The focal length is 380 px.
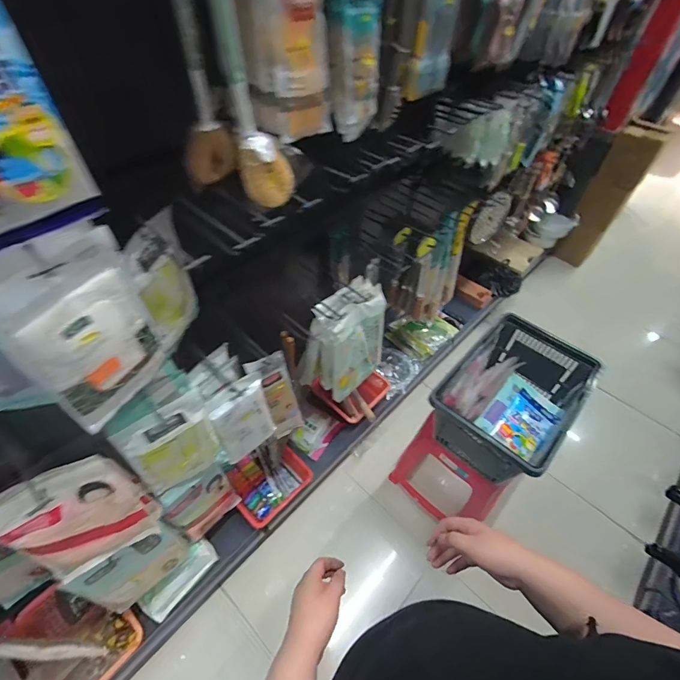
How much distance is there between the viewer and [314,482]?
140.3cm

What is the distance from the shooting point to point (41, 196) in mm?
390

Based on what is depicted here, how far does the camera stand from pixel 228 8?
43.8 cm

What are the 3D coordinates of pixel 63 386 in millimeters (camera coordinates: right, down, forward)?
(-373, 63, 508)

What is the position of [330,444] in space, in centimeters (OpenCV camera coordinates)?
(-3.3, 39.4, 142.3)

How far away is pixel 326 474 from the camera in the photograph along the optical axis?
1438mm

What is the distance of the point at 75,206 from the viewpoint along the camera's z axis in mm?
431

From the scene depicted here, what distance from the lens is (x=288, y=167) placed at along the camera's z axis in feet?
1.985

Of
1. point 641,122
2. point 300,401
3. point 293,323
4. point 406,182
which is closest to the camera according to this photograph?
point 293,323

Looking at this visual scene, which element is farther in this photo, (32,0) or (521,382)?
(521,382)

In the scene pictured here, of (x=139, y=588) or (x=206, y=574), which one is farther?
(x=206, y=574)

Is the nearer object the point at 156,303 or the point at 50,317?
the point at 50,317

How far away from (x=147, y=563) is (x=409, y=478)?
88.6 cm

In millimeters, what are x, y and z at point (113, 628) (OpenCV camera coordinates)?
(-642, 820, 1065)

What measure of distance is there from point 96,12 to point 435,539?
2.842 ft

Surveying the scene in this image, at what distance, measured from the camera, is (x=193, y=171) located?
0.620 metres

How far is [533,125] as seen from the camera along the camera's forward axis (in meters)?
1.332

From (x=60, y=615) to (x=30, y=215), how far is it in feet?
4.038

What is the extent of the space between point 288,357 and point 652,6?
1.956m

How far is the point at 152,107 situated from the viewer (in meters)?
0.574

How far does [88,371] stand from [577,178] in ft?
6.998

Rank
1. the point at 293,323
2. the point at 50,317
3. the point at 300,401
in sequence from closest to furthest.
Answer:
the point at 50,317, the point at 293,323, the point at 300,401

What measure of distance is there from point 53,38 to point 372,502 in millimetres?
1559
